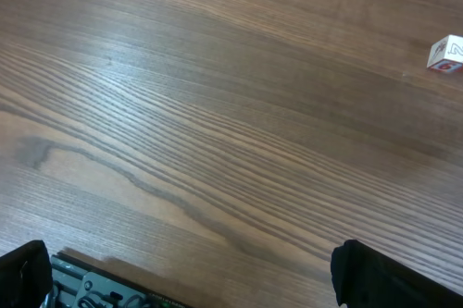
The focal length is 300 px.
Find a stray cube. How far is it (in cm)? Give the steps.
Location: (451, 52)
Opposite edges: (446, 72), (455, 36)
Apparent size = sqrt((455 - 446)**2 + (72 - 36)**2) = 37 px
Real size ~ 4.2 cm
Distance = focal length * real size / apparent size = 300 * 4.2 / 37 = 34.1 cm
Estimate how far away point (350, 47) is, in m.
0.383
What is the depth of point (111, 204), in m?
0.384
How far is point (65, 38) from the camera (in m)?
0.412
